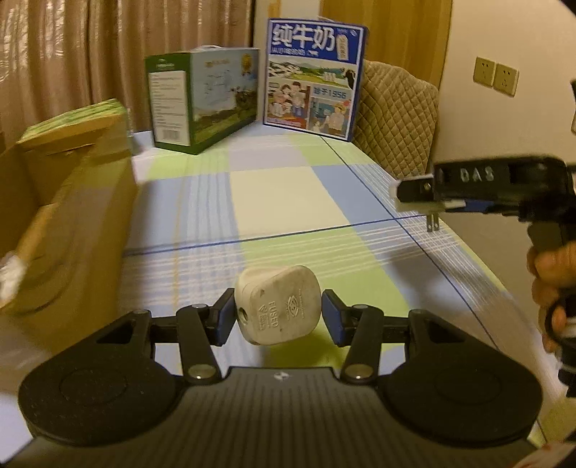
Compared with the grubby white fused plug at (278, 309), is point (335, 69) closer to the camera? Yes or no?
No
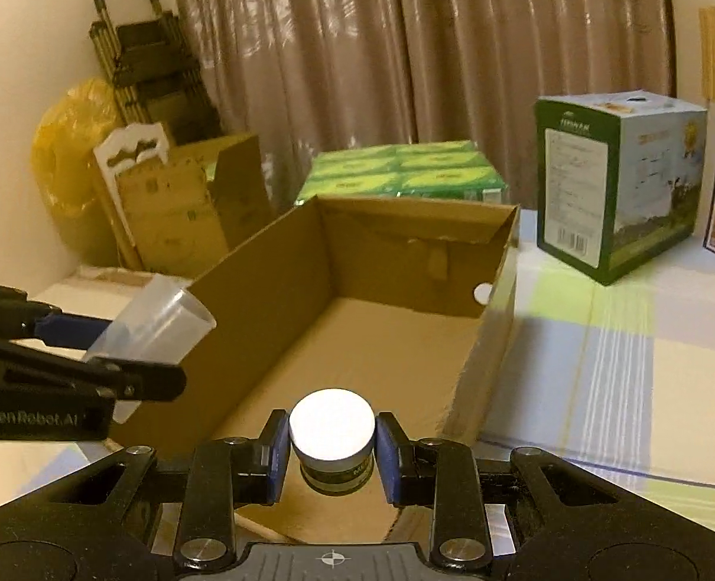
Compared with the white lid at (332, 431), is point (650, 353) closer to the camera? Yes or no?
No
